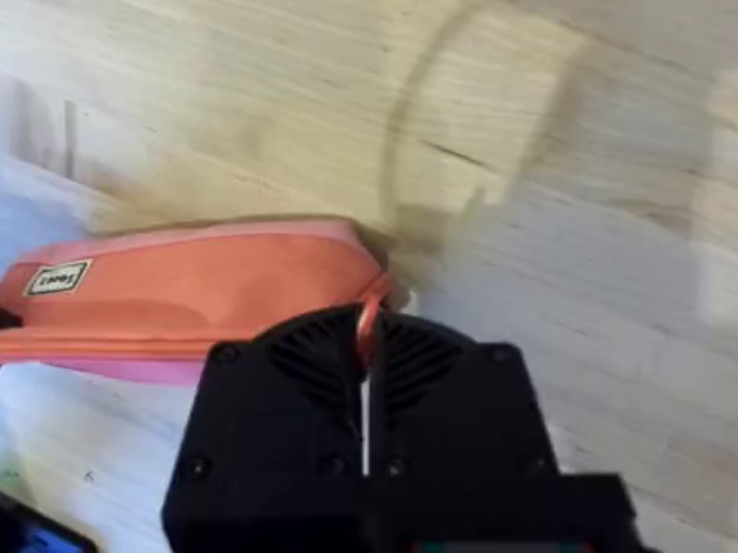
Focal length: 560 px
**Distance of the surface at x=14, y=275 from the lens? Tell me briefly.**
Approximately 31 cm.

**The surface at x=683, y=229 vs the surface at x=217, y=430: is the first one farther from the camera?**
Yes.

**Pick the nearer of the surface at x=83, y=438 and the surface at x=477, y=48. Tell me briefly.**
The surface at x=477, y=48 sits closer.

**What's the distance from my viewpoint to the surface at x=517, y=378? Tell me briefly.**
Estimated at 15 cm.

